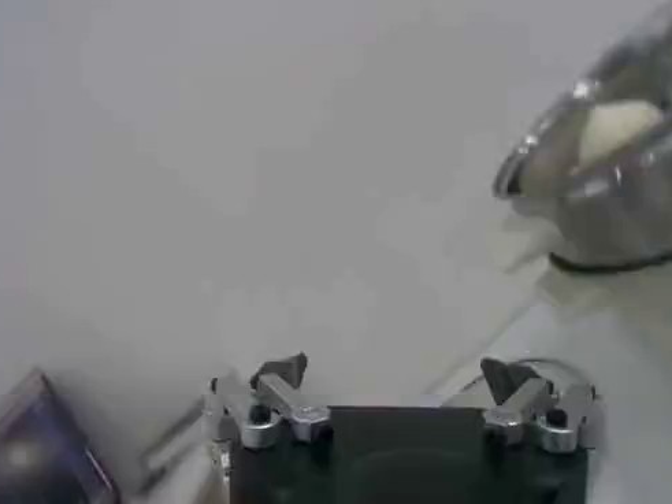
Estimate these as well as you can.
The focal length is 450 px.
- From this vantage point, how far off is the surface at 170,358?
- 28.6 inches
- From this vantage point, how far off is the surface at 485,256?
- 24.8 inches
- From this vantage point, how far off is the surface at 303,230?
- 25.8 inches
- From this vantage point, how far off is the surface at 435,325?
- 26.0 inches
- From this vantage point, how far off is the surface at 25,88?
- 26.0 inches
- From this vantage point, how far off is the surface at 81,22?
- 24.8 inches
